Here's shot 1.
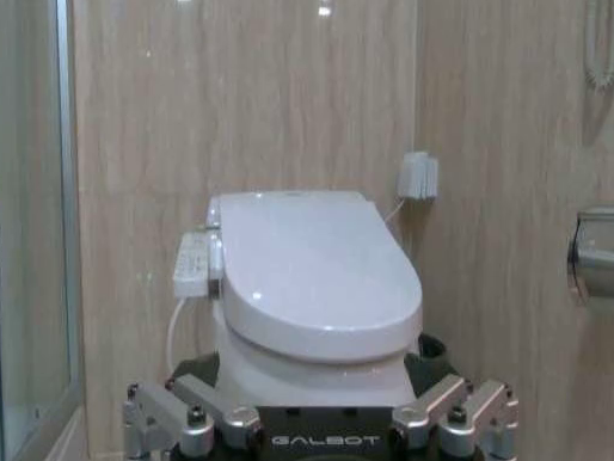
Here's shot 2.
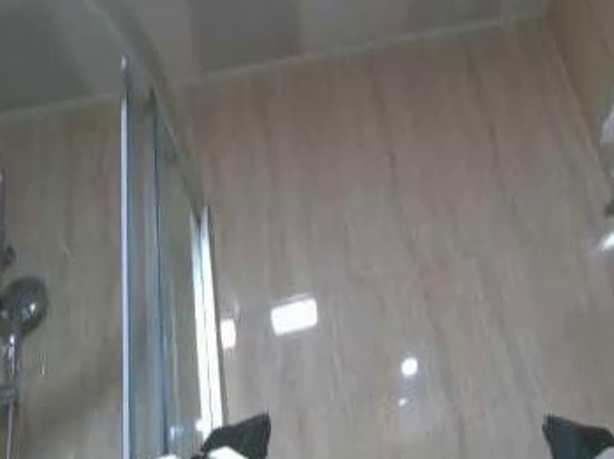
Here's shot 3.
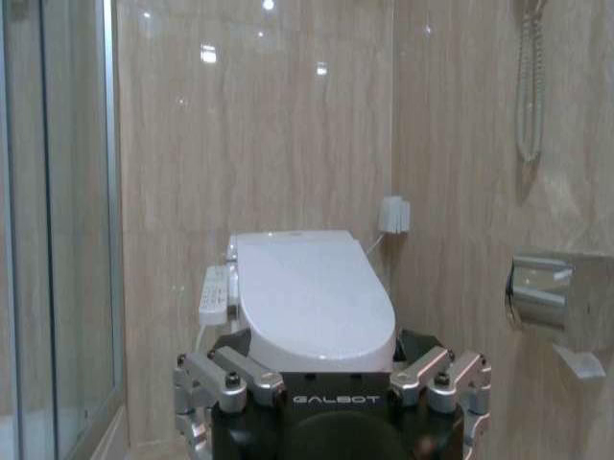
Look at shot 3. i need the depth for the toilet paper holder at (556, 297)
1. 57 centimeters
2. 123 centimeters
1

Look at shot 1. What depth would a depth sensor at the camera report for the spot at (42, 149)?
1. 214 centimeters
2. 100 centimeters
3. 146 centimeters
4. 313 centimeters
2

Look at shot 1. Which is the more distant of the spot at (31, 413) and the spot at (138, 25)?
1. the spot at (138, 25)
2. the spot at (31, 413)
1

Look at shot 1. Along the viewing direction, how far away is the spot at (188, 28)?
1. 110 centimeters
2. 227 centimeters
1

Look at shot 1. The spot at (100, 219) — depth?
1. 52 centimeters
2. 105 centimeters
2

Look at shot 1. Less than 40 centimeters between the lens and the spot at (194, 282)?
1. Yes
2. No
2

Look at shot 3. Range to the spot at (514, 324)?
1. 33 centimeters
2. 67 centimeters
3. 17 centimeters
2

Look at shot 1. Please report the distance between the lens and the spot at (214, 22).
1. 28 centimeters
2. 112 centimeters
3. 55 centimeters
2

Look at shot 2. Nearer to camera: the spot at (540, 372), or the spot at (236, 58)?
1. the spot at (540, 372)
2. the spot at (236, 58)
1

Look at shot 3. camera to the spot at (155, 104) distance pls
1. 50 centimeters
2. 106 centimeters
2

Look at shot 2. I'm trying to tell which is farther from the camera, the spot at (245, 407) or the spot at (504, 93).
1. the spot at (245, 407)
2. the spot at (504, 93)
2

